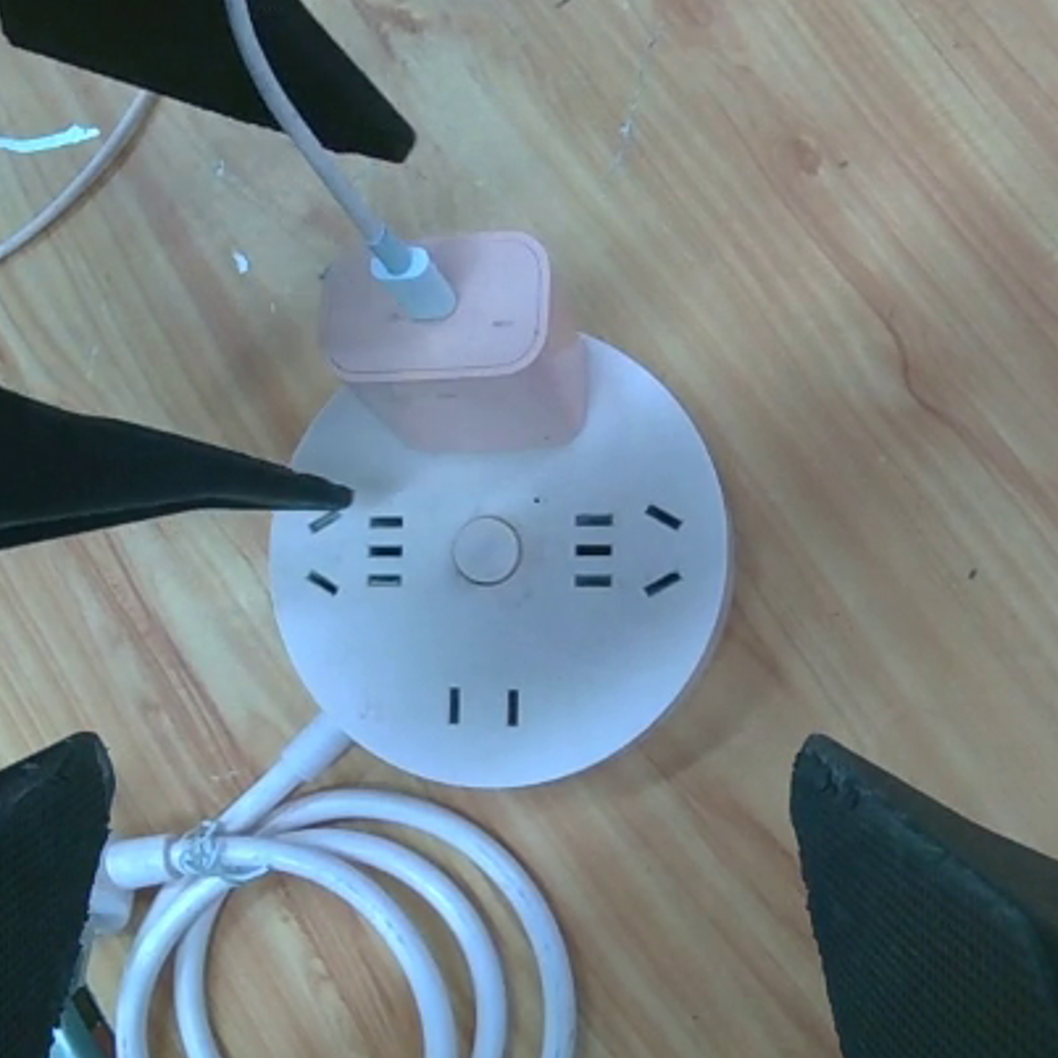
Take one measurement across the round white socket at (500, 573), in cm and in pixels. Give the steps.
Physical size ≈ 9.9 cm
Edges: (281, 622), (728, 523)
Size in pixels = √((728 − 281)² + (622 − 523)²) = 458 px
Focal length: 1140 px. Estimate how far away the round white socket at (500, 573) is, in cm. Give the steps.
Depth = focal length × physical size ÷ size in pixels = 1140 × 9.9 ÷ 458 = 24.6 cm
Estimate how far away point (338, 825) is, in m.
0.27
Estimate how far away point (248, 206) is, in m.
0.29
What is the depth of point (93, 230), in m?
0.30
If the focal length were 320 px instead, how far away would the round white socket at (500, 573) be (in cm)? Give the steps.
Depth = focal length × physical size ÷ size in pixels = 320 × 9.9 ÷ 458 = 6.9 cm
